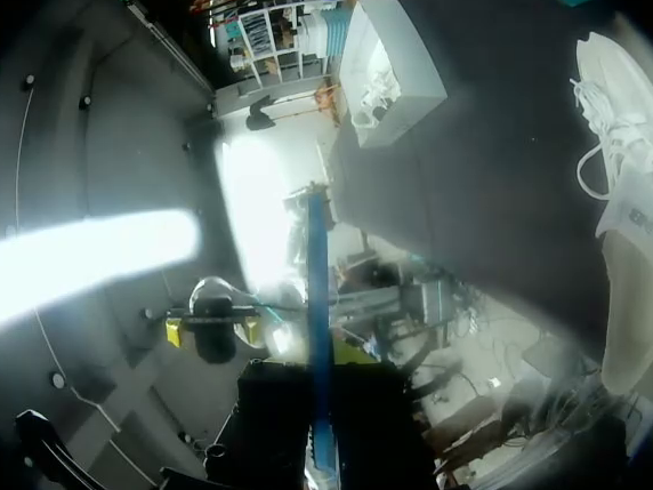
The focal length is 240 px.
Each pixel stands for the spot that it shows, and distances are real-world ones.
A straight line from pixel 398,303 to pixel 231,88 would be 5.23 m long.
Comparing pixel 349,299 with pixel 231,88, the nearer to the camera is pixel 349,299.
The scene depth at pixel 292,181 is 4.42 m.
